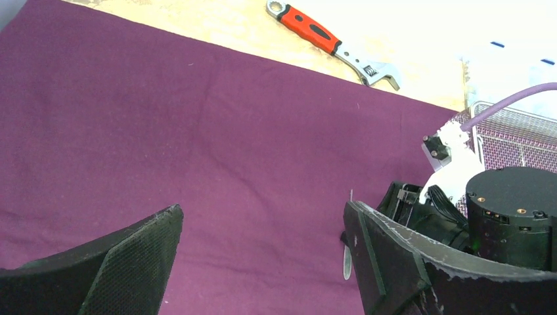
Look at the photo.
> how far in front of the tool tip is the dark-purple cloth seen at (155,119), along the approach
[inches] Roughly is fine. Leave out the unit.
8
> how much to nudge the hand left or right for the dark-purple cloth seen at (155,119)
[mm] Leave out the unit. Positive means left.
+154
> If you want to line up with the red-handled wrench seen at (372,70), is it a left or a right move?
right
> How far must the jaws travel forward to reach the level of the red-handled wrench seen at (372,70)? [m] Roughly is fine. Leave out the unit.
0.33
